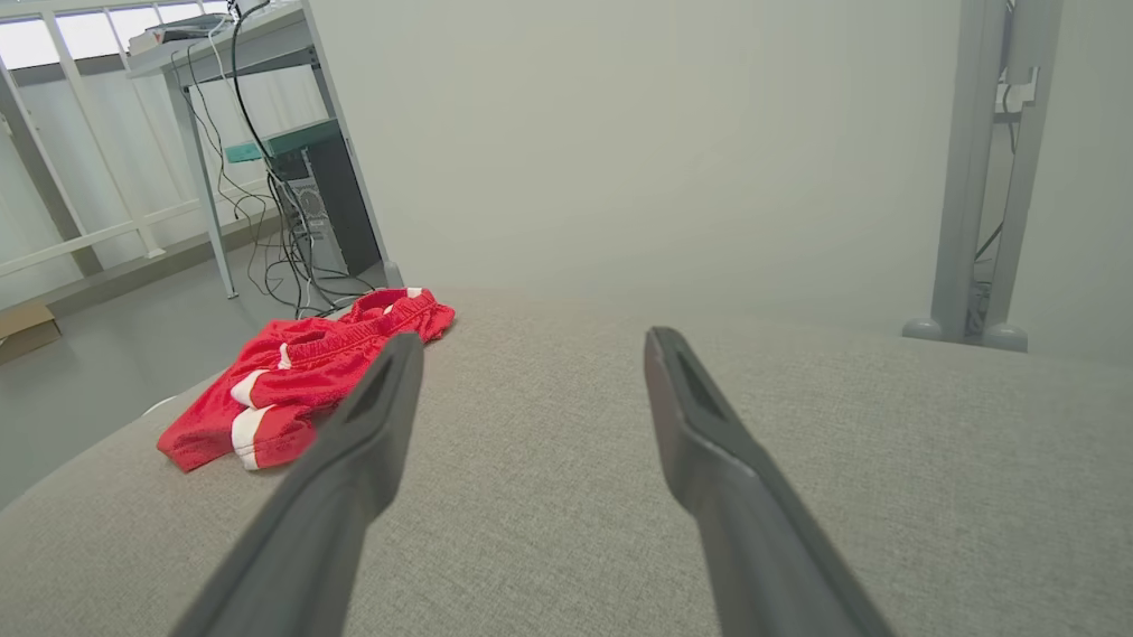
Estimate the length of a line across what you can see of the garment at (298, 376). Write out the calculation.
Physical span ~ 24.1 cm
Opposite edges: (189, 470), (402, 289)
Span in the image = sqrt((402 - 189)**2 + (470 - 289)**2) = 280 px
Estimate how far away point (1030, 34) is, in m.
0.46
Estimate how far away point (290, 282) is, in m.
2.03
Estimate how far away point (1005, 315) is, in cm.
56.1
